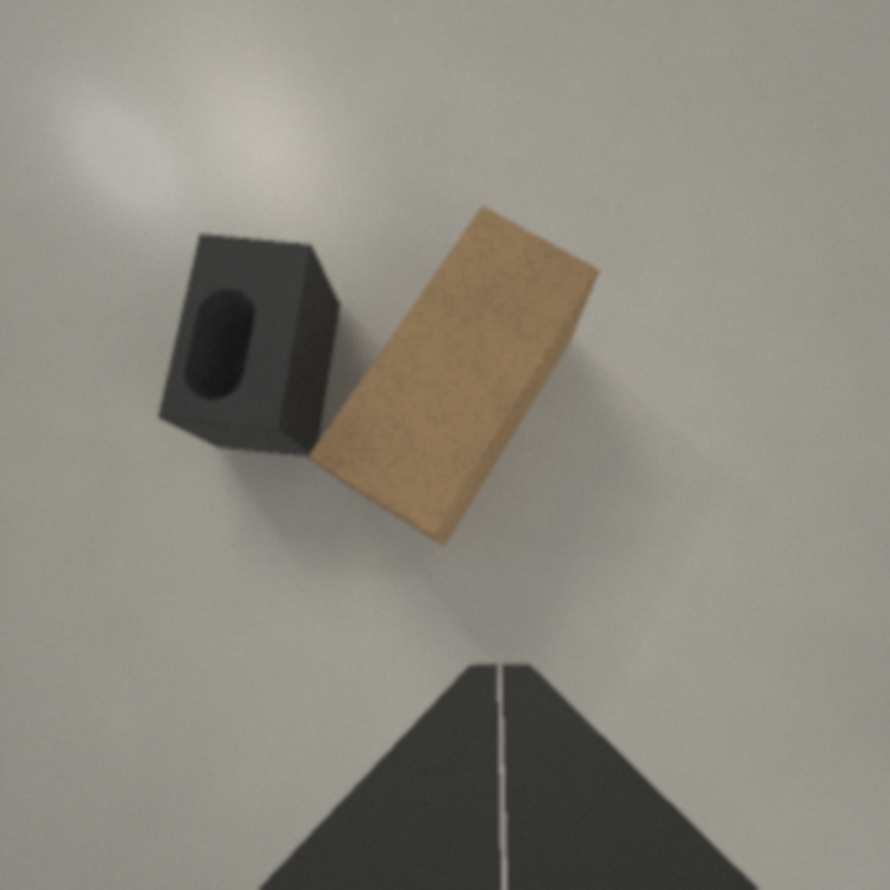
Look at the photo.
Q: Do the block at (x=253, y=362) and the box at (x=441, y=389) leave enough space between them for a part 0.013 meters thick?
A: yes
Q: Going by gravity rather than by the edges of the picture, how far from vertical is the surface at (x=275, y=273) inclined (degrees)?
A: 90°
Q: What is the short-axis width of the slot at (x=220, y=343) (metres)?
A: 0.024 meters
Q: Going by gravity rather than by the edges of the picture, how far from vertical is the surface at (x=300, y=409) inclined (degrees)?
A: 0°
